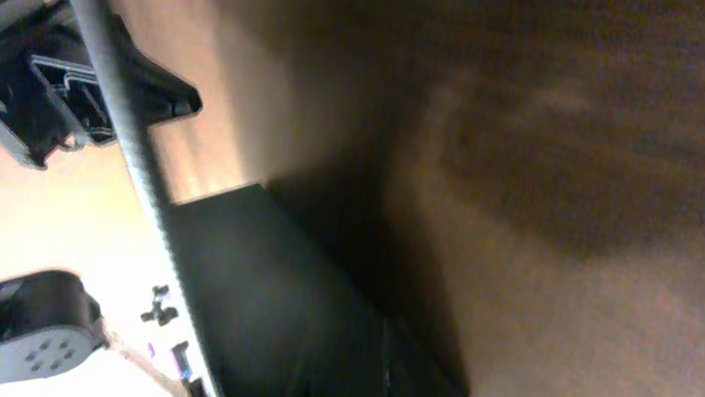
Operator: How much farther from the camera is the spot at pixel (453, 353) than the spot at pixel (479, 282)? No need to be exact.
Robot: 25 millimeters
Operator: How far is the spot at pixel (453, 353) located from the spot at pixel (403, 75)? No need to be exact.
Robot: 107 millimeters
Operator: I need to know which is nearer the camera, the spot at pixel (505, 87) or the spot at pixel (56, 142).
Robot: the spot at pixel (505, 87)
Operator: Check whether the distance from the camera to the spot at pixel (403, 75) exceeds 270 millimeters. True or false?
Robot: false
